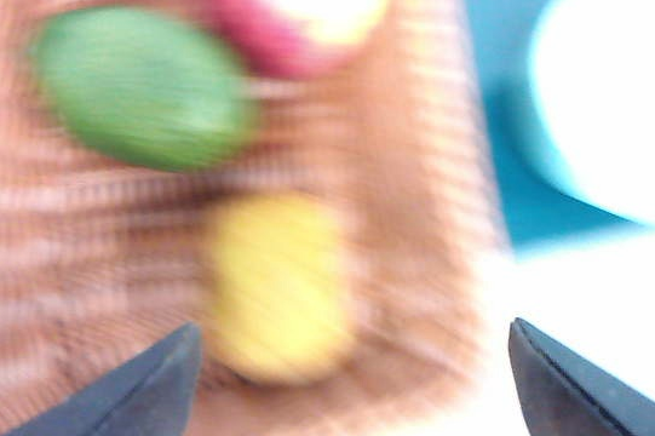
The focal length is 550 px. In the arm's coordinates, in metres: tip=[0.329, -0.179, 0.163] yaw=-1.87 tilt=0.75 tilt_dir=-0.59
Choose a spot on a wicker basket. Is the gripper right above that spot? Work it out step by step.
Wicker basket: pixel (82, 269)
Going straight down, the gripper lands at: (301, 363)
Error right in the image ≈ -0.085 m
Error up in the image ≈ 0.040 m
Image right, in the arm's axes = (cos(yaw), sin(yaw)) = (cos(-1.87), sin(-1.87)) = (-0.295, -0.956)
Image up, in the arm's axes = (-sin(yaw), cos(yaw)) = (0.956, -0.295)
Move = error right · image right + error up · image up = -0.085 · (-0.295, -0.956) + 0.040 · (0.956, -0.295) = (0.063, 0.069) m
Target = tip + move = (0.329, -0.179) + (0.063, 0.069) = (0.392, -0.110) m
Length of the move = √(0.063² + 0.069²) = 0.093 m
Lined up (within 0.02 m)? 0.093 ≥ 0.02, so no
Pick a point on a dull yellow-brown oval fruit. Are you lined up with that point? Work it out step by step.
Dull yellow-brown oval fruit: pixel (279, 319)
Going straight down, the gripper lands at: (301, 363)
Error right in the image ≈ -0.009 m
Error up in the image ≈ 0.015 m
Image right, in the arm's axes = (cos(yaw), sin(yaw)) = (cos(-1.87), sin(-1.87)) = (-0.295, -0.956)
Image up, in the arm's axes = (-sin(yaw), cos(yaw)) = (0.956, -0.295)
Move = error right · image right + error up · image up = -0.009 · (-0.295, -0.956) + 0.015 · (0.956, -0.295) = (0.017, 0.004) m
Target = tip + move = (0.329, -0.179) + (0.017, 0.004) = (0.346, -0.175) m
Length of the move = √(0.017² + 0.004²) = 0.017 m
Lined up (within 0.02 m)? 0.017 < 0.02, so yes
